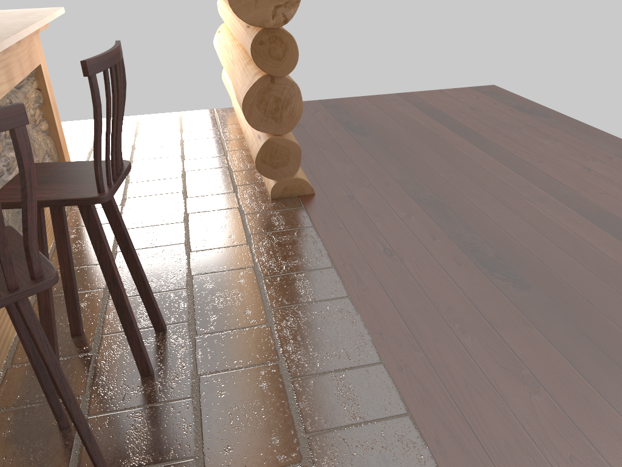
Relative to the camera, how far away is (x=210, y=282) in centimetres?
295

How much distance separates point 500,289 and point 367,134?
2.67 meters

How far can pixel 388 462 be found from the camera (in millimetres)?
1902

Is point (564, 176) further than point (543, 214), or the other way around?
point (564, 176)

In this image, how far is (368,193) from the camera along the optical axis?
395 cm

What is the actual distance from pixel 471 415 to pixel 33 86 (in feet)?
11.2

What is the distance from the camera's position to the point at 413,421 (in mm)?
2063

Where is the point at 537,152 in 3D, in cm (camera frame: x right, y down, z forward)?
(194, -69, 460)

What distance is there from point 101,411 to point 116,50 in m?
1.38

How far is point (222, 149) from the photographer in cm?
487

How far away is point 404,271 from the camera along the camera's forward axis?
300 centimetres

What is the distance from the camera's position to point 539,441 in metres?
1.96

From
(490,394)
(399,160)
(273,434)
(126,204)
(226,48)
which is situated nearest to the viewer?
(273,434)

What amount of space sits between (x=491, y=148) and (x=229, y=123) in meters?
2.60

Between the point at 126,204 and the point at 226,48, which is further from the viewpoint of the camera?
the point at 226,48

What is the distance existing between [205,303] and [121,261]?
72cm

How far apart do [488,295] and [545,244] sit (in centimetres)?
71

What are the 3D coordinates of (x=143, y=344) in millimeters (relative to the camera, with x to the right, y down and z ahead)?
(-707, 469, 2277)

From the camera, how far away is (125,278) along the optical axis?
3009 millimetres

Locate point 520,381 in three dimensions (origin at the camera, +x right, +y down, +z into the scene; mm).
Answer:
(867, 613, 2231)

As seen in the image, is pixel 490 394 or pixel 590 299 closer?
pixel 490 394

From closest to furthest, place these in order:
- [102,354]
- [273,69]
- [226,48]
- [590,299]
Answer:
1. [102,354]
2. [590,299]
3. [273,69]
4. [226,48]

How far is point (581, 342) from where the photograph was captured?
2.43 meters
